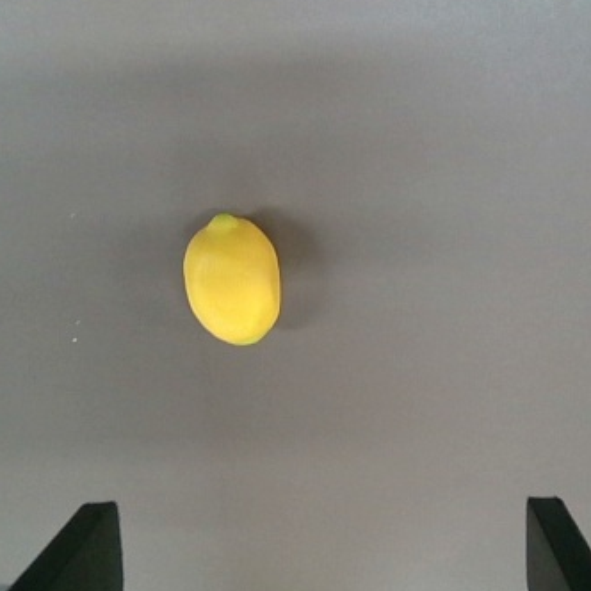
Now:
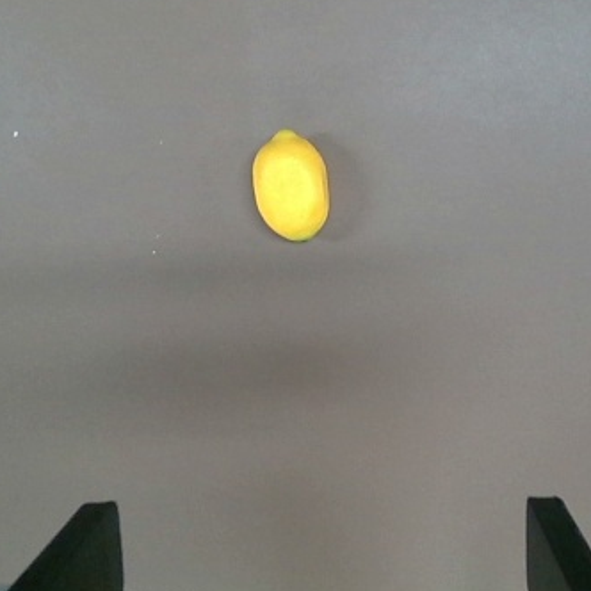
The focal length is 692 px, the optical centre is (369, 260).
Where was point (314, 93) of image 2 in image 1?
[259, 157]
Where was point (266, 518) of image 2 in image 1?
out of view
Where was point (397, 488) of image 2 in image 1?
[368, 577]
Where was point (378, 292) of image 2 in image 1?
[343, 383]
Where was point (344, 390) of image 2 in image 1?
[307, 483]
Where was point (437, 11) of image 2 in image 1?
[413, 57]
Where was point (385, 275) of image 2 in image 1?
[351, 364]
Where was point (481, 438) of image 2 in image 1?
[460, 530]
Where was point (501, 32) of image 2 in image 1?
[494, 85]
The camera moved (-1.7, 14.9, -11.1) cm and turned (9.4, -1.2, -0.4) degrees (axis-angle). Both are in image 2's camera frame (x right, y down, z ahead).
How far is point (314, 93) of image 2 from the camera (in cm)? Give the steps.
Same point in image 1: (259, 157)
Lens distortion: small
Corrected for the turn = (259, 157) rotated by (-9.4, 1.2, 0.4) degrees = (275, 271)
Parallax in y = 271 - 93 = 178 px
Pixels from centre = 271 - 260 = 11 px
Depth = (focal length · move down - pixels from centre · move ahead) / parallax = (692 · 14.9 - 11 · (-11.1)) / 178 = (10310.8 - (-122.1)) / 178 = 10432.9 / 178 = 58.6 cm
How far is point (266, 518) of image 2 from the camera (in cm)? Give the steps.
Same point in image 1: out of view, so can't triangulate
Depth by eye ≈ 66.1 cm
